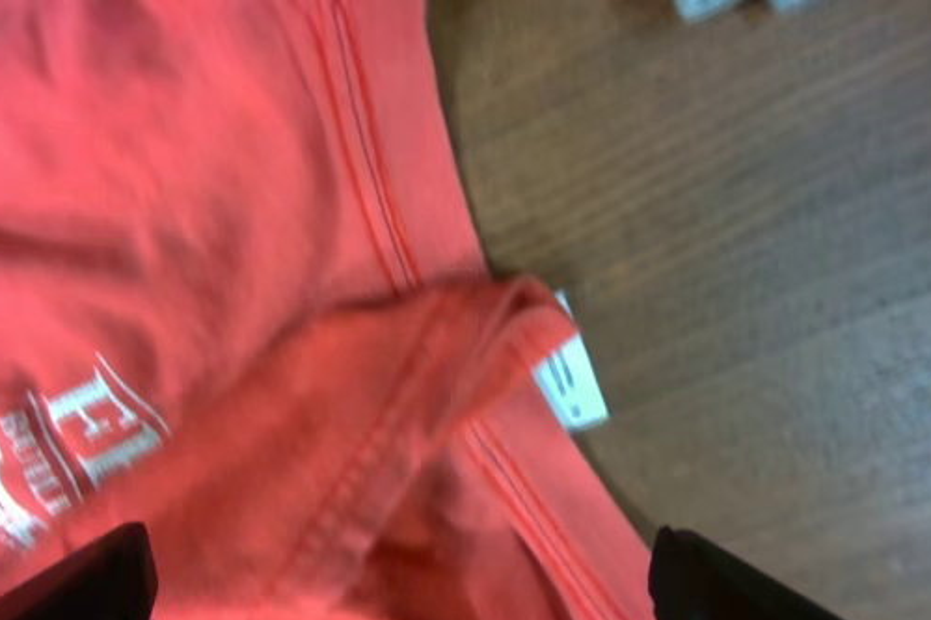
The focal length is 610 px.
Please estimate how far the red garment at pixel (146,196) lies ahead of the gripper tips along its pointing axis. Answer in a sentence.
I'd say 8.0 centimetres.
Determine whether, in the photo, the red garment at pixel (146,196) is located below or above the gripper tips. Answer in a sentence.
In the photo, the red garment at pixel (146,196) is above the gripper tips.
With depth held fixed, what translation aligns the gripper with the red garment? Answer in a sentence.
Shift 6.8 centimetres to the left and 4.0 centimetres up.
